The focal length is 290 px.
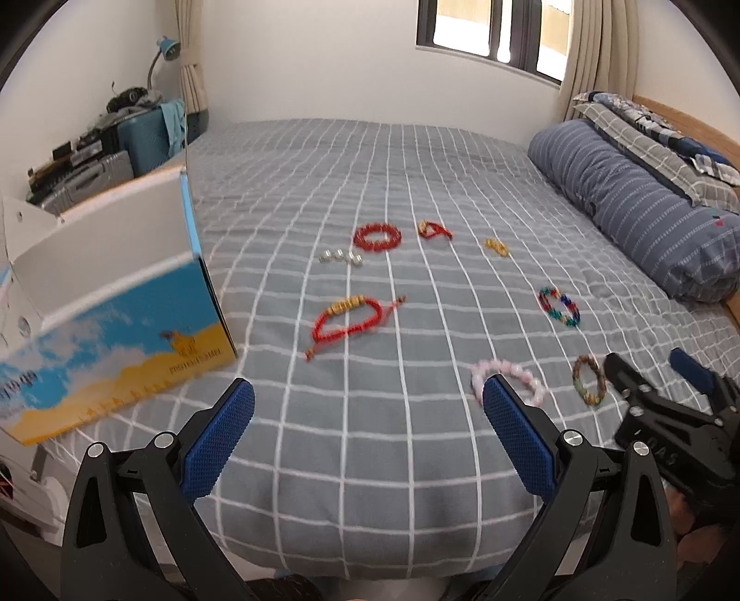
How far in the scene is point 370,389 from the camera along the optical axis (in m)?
0.230

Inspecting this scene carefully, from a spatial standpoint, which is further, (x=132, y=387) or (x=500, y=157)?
(x=500, y=157)

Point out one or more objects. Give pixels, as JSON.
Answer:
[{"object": "open box", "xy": [116, 319]}]

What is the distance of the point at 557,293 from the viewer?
343 mm

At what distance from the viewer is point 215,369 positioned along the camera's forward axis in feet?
0.757

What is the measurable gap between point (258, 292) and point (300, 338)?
0.084m

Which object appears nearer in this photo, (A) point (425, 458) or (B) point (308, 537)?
(B) point (308, 537)

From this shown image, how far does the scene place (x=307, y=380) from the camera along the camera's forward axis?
0.768 feet

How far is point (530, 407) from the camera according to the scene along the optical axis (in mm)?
80

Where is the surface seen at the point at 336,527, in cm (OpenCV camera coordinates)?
(-2.2, 15.3, 15.0)

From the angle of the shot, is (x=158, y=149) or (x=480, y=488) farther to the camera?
(x=158, y=149)

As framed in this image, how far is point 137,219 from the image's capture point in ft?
0.920

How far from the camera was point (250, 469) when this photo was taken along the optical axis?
17.2cm

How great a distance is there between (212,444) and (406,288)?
27.8cm

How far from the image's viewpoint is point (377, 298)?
31.1 cm

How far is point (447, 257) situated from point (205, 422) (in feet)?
1.201

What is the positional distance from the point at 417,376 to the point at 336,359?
74 millimetres

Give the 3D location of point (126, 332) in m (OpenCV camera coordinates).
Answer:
(-0.180, 0.021, 0.153)
